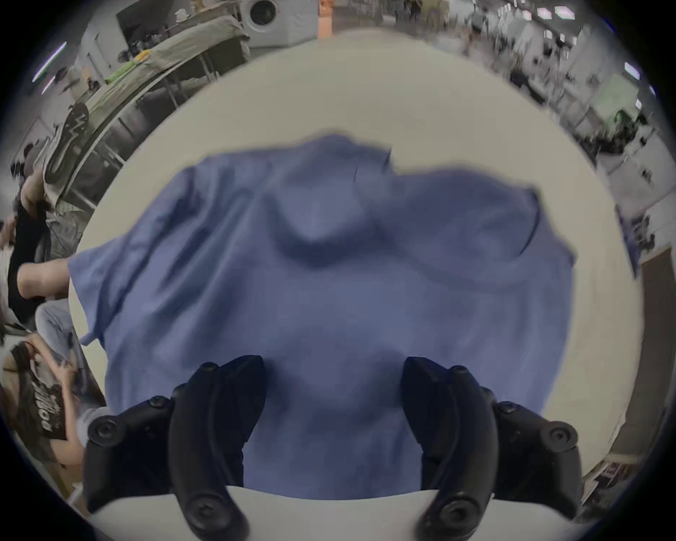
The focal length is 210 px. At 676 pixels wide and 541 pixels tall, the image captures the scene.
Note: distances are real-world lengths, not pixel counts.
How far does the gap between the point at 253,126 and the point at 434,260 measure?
0.182 meters

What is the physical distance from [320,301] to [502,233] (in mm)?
132

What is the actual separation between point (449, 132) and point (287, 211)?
0.165 m

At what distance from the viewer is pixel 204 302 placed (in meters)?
0.104

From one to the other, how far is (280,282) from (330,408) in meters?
0.074

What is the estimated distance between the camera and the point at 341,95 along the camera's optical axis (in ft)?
0.514

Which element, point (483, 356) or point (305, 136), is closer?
point (483, 356)

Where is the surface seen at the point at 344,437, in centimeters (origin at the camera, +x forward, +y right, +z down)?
(8.8, 0.4, 9.1)

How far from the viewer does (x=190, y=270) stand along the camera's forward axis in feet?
0.348

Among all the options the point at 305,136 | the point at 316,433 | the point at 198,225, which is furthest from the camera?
the point at 305,136

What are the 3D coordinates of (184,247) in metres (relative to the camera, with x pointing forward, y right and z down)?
(0.108, -0.099, -0.015)

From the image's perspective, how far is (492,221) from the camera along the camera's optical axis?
0.114 metres

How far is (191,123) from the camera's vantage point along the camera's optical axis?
5.99 inches

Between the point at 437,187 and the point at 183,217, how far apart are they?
0.178m

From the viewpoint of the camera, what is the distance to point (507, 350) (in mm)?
94

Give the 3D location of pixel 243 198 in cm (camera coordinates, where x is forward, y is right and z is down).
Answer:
(12.0, -6.2, -4.7)

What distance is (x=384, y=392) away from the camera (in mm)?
96

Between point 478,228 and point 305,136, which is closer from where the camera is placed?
point 478,228

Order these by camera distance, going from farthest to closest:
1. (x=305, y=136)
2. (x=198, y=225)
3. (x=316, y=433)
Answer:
(x=305, y=136) > (x=198, y=225) > (x=316, y=433)

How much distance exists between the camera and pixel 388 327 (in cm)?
10.1

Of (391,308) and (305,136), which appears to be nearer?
(391,308)

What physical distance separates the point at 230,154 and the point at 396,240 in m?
0.142

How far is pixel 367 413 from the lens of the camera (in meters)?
0.094
